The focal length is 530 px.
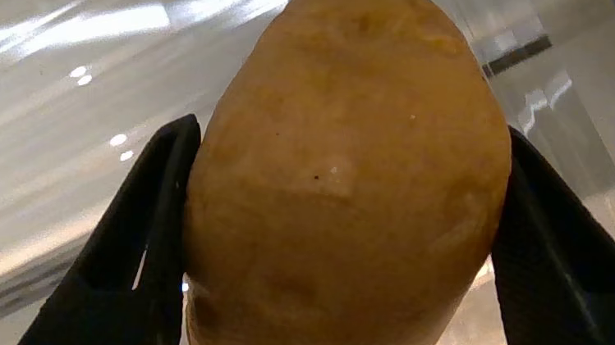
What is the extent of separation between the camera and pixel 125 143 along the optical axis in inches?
6.89

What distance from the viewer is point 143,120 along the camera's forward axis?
0.170 meters

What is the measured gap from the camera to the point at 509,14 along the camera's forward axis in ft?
0.569

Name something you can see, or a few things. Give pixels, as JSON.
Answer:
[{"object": "potato", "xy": [343, 197]}]

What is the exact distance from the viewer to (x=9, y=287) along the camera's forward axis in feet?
0.647
